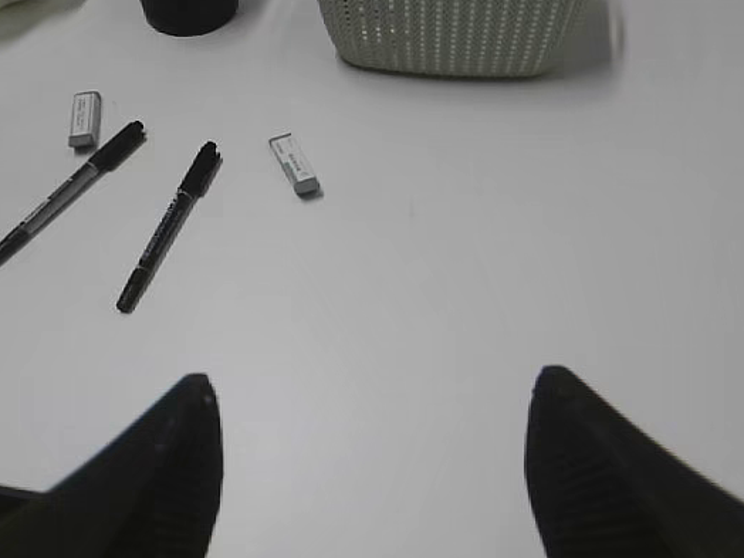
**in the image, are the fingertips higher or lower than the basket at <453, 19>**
Lower

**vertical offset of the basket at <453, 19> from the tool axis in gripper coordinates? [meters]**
0.039 meters up

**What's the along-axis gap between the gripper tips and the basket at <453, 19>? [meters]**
Roughly 0.405 meters

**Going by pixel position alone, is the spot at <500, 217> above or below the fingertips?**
Above

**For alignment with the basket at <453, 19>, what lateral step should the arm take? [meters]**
0.059 meters right

